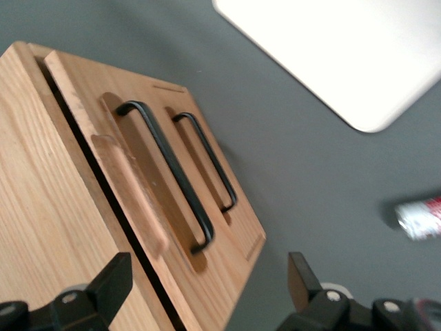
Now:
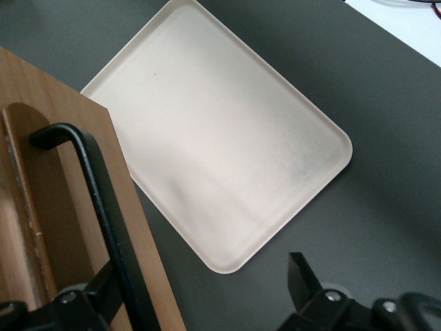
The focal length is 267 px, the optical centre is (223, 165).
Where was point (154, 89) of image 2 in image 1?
out of view
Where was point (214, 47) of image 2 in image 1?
out of view
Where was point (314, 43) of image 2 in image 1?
out of view
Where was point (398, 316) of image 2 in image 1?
on the gripper
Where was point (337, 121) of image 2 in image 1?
out of view
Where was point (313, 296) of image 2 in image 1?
on the gripper
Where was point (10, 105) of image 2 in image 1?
moved
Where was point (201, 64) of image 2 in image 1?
out of view
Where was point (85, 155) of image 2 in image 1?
moved
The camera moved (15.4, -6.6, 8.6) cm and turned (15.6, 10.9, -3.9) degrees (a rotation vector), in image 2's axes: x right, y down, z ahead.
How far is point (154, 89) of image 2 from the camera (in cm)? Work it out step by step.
In image 1: out of view, so can't triangulate
Depth ≈ 43.2 cm
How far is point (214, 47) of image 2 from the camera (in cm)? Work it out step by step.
In image 1: out of view, so can't triangulate
Depth ≈ 42.3 cm
